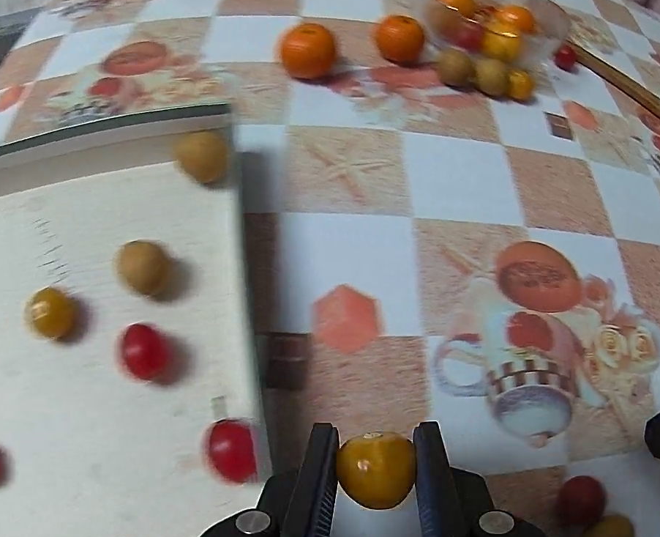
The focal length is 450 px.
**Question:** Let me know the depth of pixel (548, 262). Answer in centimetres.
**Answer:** I'd estimate 22.3cm.

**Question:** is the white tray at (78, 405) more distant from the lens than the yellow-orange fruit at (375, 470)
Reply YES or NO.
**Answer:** YES

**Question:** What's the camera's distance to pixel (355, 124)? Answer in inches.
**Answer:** About 10.1in.

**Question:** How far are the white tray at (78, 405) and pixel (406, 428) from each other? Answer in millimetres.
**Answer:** Somewhere around 141mm.

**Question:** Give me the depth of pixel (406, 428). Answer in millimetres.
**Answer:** Close to 177mm.

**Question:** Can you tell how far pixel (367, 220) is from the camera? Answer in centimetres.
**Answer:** The camera is 22.5cm from pixel (367, 220).

